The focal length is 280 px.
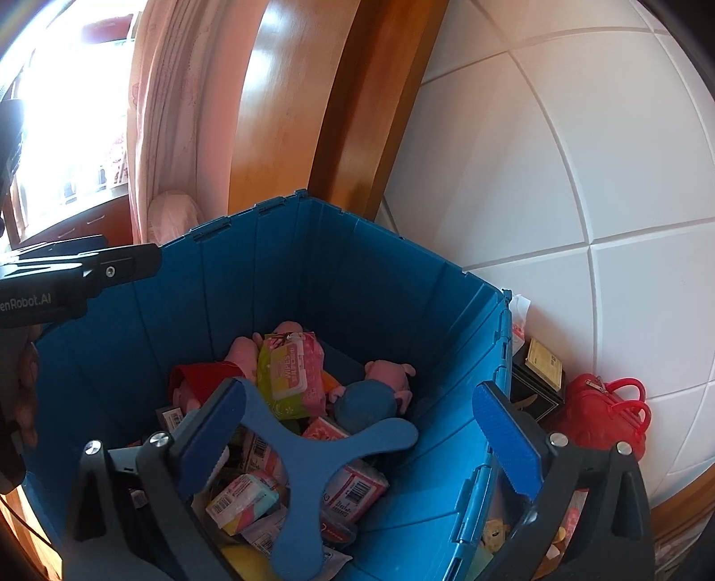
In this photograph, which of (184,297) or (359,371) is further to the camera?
(359,371)

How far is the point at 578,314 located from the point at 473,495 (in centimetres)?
49.6

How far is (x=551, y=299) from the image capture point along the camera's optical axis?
469mm

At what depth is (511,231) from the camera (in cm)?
47.1

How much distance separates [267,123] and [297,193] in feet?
0.82

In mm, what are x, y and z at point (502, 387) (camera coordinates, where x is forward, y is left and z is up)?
(228, -140, -81)

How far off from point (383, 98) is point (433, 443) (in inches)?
21.49

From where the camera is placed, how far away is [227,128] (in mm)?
841

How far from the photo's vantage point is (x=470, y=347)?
375 millimetres

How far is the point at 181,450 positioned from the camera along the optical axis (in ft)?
0.20

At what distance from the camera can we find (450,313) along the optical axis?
0.45m

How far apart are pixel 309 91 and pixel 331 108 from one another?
0.213ft

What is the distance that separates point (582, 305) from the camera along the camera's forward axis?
0.43 meters

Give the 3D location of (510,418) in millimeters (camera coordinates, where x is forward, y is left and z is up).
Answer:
(82, -56, -42)

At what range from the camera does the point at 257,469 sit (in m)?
0.29

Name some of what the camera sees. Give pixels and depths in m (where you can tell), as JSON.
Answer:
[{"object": "blue three-armed boomerang", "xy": [309, 461], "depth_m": 0.283}, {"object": "black box", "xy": [536, 380], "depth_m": 0.431}, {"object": "white tiled wall", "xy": [559, 179], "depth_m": 0.370}, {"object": "red handbag", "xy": [599, 411]}, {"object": "blue crate", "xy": [313, 268], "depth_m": 0.533}]

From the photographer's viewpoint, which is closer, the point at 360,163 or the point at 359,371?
the point at 360,163

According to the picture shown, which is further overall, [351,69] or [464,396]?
[351,69]
